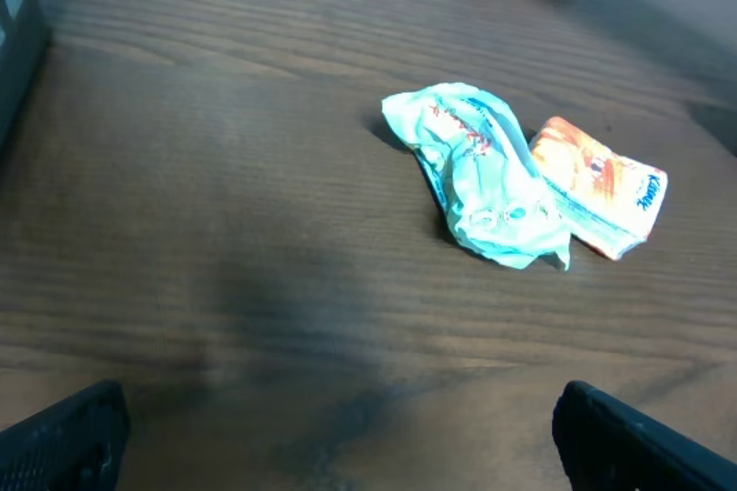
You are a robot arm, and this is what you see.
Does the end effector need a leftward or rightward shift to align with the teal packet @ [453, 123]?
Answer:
Right.
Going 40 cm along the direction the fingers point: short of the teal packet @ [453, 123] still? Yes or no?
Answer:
No.
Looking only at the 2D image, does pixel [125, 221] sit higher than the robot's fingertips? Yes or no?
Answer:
Yes.
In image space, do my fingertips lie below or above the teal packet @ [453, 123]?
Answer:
Below.
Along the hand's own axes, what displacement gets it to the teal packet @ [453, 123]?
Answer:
Right 6.0 cm, up 3.0 cm and forward 15.9 cm.
